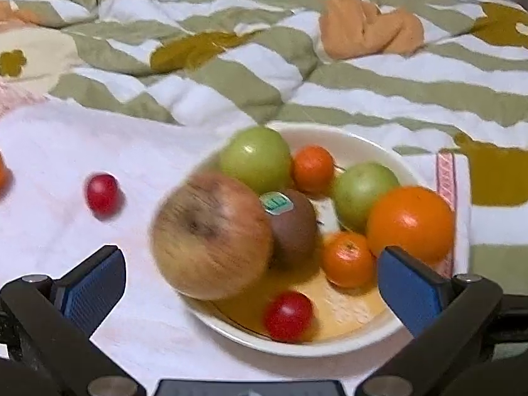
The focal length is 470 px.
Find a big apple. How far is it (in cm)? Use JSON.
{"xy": [211, 236], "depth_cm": 24.8}
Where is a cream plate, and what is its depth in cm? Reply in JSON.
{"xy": [393, 158], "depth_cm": 36.2}
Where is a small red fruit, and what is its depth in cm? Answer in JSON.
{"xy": [290, 315], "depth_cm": 26.8}
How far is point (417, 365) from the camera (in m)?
0.06
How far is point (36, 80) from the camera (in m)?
0.85
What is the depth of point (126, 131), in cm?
46.0
